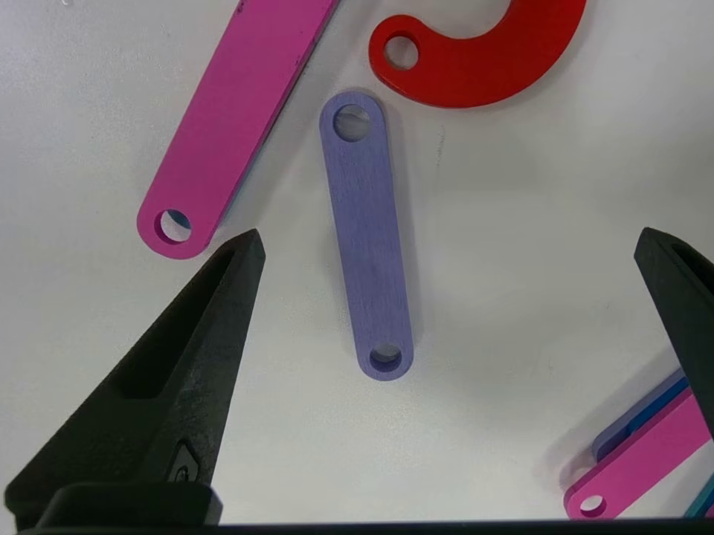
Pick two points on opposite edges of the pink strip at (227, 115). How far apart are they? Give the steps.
True size ≈ 2.1 cm
Edge pixels: (193, 97), (266, 136)
Apparent size = √((266 − 193)² + (136 − 97)²) = 83 px
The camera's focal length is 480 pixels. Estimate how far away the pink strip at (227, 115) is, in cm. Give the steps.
Distance = focal length × true size ÷ apparent size = 480 × 2.1 ÷ 83 = 12.1 cm
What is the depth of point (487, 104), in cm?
13.4
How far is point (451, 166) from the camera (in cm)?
14.4
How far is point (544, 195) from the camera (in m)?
0.149
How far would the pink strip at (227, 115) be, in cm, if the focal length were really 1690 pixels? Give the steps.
Distance = focal length × true size ÷ apparent size = 1690 × 2.1 ÷ 83 = 42.8 cm
